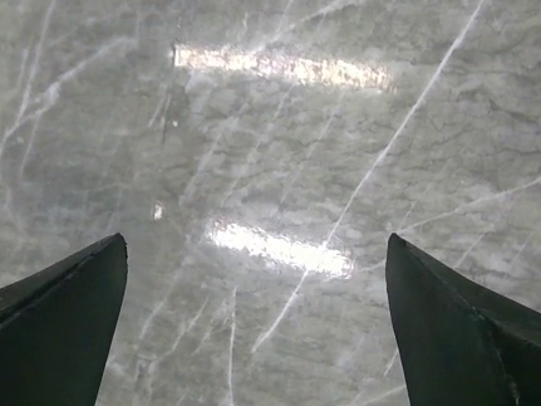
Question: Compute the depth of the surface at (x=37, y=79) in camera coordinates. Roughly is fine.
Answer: 0.41m

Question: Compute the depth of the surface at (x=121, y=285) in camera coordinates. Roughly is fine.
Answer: 0.15m

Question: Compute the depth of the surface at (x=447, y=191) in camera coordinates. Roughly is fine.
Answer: 0.30m

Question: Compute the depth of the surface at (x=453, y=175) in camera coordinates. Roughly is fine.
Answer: 0.29m

